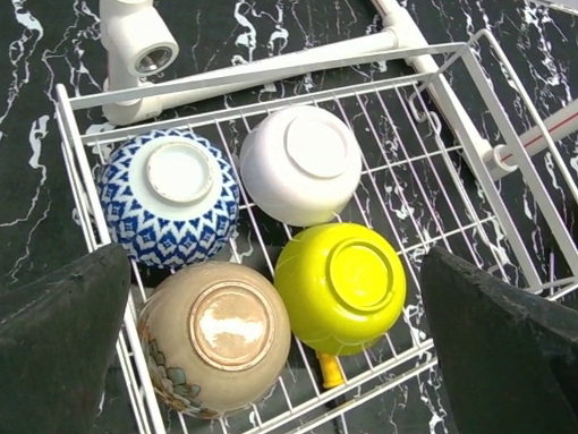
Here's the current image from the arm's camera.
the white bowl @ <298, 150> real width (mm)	102
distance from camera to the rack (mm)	581
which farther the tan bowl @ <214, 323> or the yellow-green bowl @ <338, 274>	yellow-green bowl
